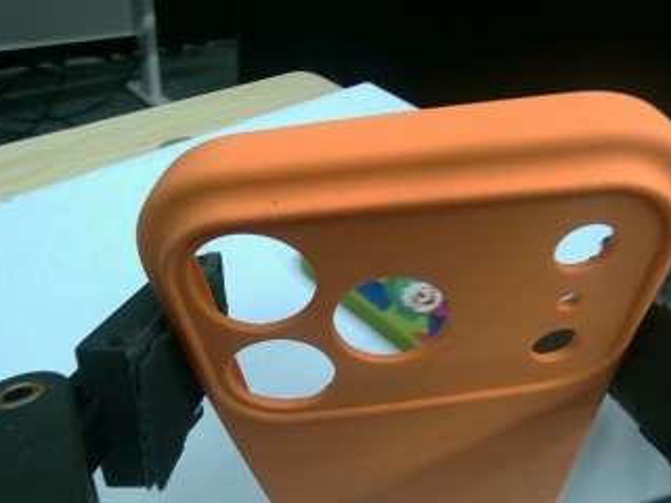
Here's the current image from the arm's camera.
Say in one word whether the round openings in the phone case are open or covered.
Open

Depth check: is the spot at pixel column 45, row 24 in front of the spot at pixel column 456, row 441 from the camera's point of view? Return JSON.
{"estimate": false}

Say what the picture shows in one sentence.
An orange phone case with camera cutouts is held between dark gripper fingers above a white surface.

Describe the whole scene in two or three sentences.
A gripper with dark fingers holds an orange phone case close to the camera, over a white surface with a light wooden surface behind it. Through one of the round cutouts, a green item with a colorful clown face can be seen. The background is dark, with a pale post and some cables on the floor at the upper left.

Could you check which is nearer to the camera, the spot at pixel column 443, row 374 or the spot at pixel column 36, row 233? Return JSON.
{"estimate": "spot at pixel column 443, row 374"}

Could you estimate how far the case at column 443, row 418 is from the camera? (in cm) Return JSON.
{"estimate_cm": 8.2}

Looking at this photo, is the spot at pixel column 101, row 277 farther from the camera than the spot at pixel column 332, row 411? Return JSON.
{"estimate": true}

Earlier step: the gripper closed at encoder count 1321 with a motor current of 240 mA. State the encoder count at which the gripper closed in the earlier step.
Encoder count 1321

